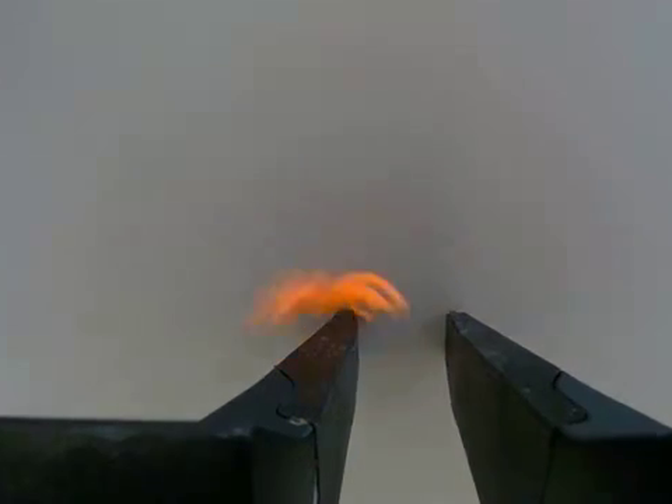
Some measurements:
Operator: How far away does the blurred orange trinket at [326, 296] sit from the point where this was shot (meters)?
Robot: 0.116 meters
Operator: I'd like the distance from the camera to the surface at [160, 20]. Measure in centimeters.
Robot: 10.4 centimeters
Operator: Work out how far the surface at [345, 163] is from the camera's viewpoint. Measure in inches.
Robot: 4.3 inches
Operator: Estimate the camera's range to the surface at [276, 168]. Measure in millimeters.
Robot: 110 millimeters
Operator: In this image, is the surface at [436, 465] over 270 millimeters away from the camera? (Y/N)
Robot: N
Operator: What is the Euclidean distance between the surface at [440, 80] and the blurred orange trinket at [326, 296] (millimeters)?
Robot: 58 millimeters
